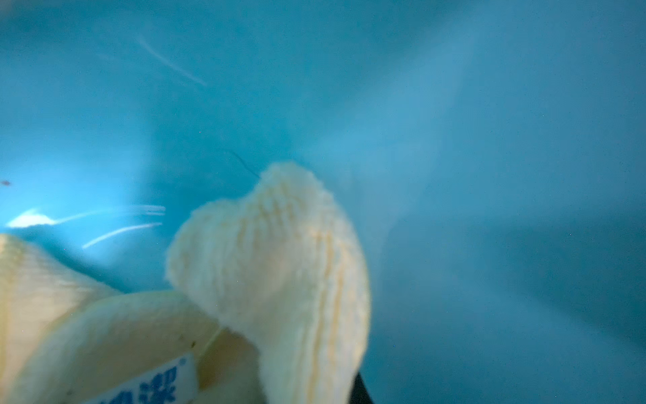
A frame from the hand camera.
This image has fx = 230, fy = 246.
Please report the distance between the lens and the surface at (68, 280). around 0.09 m
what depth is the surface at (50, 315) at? around 0.09 m
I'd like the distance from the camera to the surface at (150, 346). around 0.09 m
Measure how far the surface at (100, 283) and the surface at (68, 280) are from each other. around 0.01 m
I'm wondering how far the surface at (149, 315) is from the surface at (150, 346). around 0.01 m
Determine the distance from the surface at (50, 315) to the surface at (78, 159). around 0.06 m
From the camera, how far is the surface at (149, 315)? around 0.09 m
